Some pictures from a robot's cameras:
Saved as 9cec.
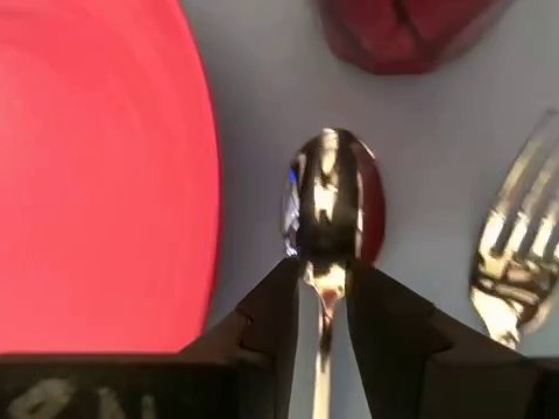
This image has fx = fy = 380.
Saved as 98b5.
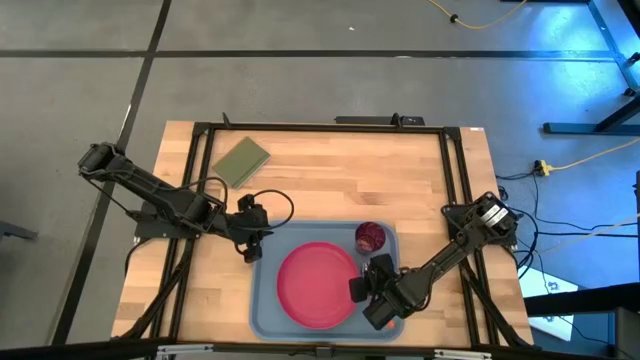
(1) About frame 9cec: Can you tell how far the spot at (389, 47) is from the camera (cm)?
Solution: Approximately 13.0 centimeters
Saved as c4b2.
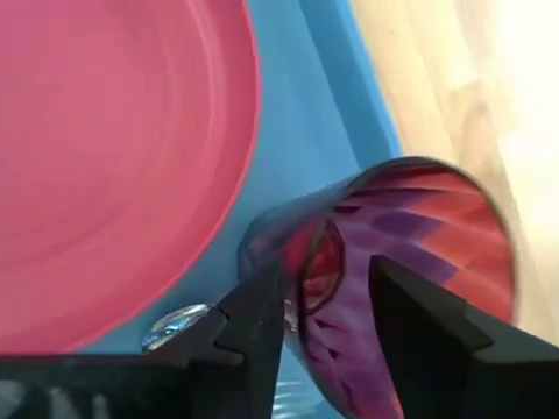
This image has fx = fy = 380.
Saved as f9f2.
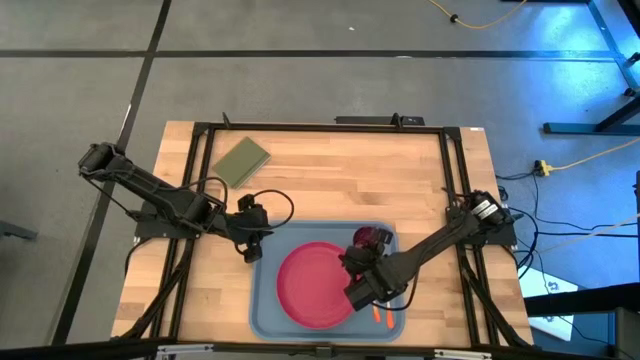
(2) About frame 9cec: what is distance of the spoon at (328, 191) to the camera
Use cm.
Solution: Approximately 11.7 centimeters
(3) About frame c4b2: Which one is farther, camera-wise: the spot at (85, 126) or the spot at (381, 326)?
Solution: The spot at (85, 126)
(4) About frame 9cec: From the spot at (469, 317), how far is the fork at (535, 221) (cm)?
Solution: Approximately 3.8 centimeters
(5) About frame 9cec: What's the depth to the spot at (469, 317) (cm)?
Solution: Approximately 12.3 centimeters
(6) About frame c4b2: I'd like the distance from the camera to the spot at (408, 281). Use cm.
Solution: Approximately 8.8 centimeters
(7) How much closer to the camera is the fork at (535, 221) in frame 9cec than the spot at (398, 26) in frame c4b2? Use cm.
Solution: 12.5 centimeters
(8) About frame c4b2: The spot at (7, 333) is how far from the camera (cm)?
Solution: Approximately 15.0 centimeters
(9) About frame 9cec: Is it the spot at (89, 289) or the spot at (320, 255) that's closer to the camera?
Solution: The spot at (320, 255)
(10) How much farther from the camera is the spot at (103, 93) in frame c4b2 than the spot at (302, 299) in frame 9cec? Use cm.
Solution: 4.3 centimeters
